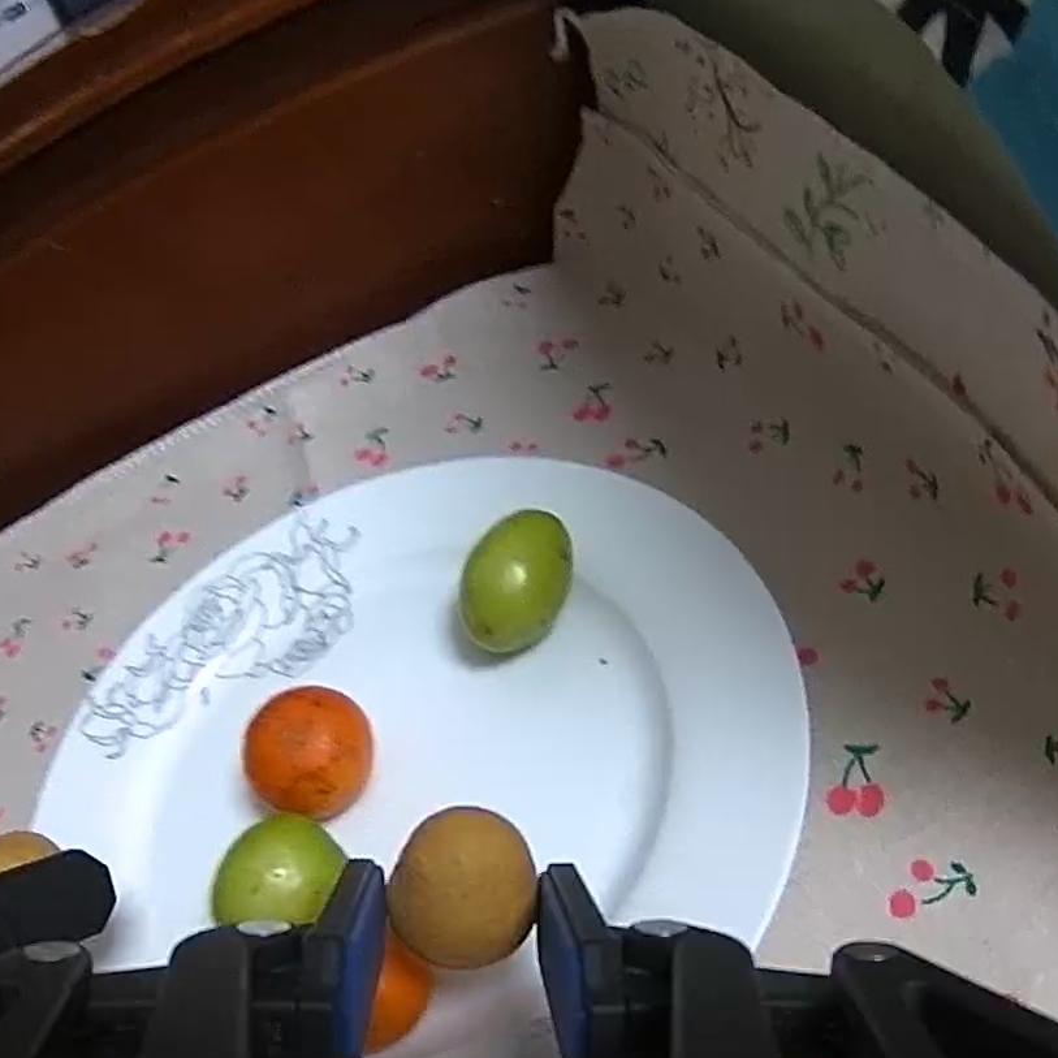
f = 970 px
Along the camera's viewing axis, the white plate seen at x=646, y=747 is 212 mm out.
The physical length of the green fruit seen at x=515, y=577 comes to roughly 37 mm.
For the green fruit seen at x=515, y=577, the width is 25 mm.
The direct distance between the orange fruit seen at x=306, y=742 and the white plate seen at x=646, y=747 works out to 77 mm.
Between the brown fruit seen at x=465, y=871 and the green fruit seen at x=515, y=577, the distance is 103 mm.
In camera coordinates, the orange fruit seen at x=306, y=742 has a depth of 221 mm.
